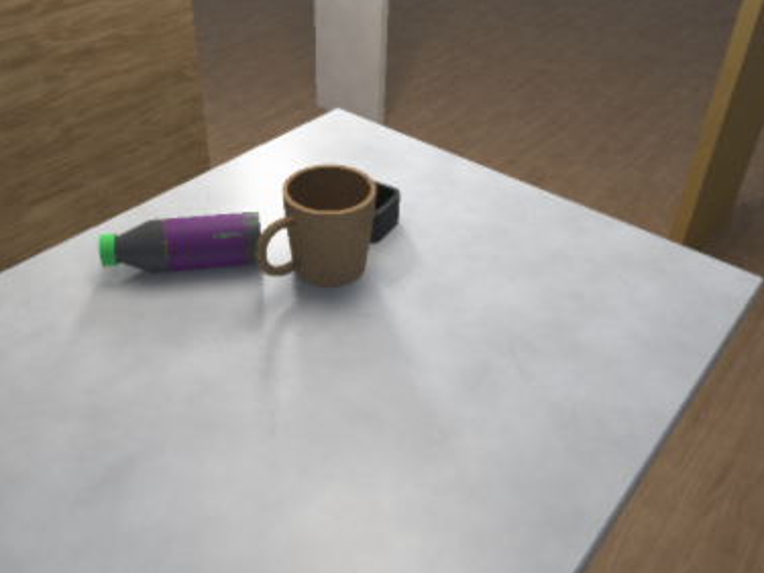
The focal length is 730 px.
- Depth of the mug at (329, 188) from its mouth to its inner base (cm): 8.5
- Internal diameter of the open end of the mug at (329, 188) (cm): 7.5
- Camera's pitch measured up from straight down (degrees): 50
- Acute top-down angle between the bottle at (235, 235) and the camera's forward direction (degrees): 77
